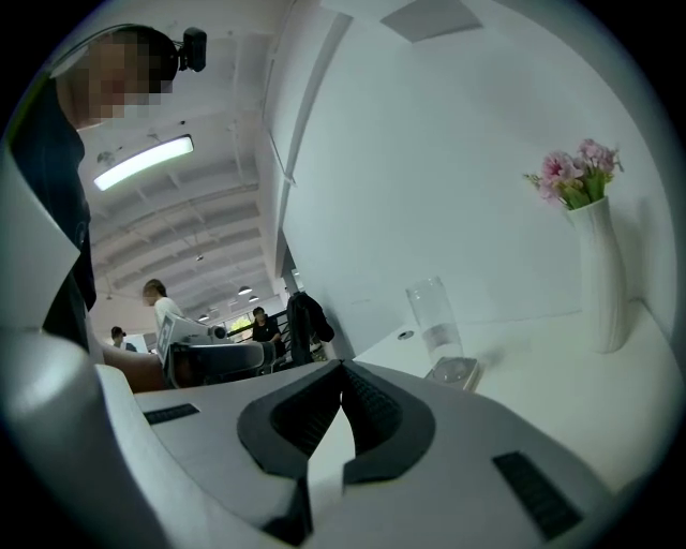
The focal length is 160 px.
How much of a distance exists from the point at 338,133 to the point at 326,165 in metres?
0.208

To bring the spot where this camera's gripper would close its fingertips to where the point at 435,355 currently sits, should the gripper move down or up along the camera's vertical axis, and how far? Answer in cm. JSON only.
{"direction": "down", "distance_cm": 10.1}

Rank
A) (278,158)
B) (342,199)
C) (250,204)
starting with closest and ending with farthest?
(342,199)
(278,158)
(250,204)

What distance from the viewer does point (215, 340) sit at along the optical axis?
0.645 feet

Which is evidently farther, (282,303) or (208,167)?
(282,303)

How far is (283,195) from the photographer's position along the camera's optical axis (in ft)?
4.984

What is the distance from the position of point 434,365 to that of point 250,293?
536.9 centimetres

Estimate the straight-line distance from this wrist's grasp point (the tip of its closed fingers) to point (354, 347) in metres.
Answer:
1.402

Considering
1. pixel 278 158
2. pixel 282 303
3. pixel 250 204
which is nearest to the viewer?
pixel 278 158

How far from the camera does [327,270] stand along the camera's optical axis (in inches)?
51.77

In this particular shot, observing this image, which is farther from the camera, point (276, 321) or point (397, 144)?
point (276, 321)

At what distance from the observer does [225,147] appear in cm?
169.6

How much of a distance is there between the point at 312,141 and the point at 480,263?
114.3cm

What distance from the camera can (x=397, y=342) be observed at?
0.580 m

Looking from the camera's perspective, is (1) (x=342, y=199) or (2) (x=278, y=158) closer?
(1) (x=342, y=199)

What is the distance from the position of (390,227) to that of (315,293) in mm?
1350

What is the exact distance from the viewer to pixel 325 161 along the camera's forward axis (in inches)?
33.12

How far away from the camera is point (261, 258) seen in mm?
4545

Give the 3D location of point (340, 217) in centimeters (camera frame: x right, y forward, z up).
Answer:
(-1.2, 91.3, 34.4)

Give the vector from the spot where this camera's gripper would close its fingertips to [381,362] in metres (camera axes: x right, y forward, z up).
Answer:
(0.135, 0.383, -0.235)

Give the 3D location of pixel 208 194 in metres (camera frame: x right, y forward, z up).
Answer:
(-2.368, 2.199, 1.442)

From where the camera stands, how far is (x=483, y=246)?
0.353 m

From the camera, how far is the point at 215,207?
280.1 cm

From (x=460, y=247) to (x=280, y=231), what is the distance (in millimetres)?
2253

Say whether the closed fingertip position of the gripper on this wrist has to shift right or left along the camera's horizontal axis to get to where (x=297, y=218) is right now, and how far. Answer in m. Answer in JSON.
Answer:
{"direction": "left", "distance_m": 0.440}

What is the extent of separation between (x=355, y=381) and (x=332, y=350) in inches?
82.26

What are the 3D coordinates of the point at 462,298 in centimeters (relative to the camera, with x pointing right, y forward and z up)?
(38.8, 45.1, -7.3)
